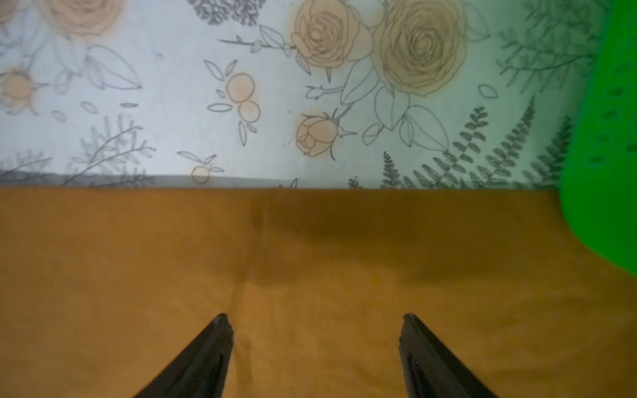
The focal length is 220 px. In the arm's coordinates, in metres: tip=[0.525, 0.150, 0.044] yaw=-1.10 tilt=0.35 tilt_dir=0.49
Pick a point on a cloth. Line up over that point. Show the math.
Cloth: pixel (122, 267)
Spot straight below the gripper: (316, 301)
Offset right in the image: about -0.097 m
Offset up in the image: about 0.016 m
Image right, in the arm's axes = (cos(yaw), sin(yaw)) = (cos(-1.10), sin(-1.10)) = (0.454, -0.891)
Image up, in the arm's axes = (-sin(yaw), cos(yaw)) = (0.891, 0.454)
Move = offset right * image right + offset up * image up = -0.097 * (0.454, -0.891) + 0.016 * (0.891, 0.454) = (-0.030, 0.094) m
Goal = tip + move = (0.525, 0.150) + (-0.030, 0.094) = (0.495, 0.244) m
Distance to move = sqrt((-0.030)^2 + 0.094^2) = 0.099 m
Lined up already (within 0.02 m)? 0.099 >= 0.02, so no
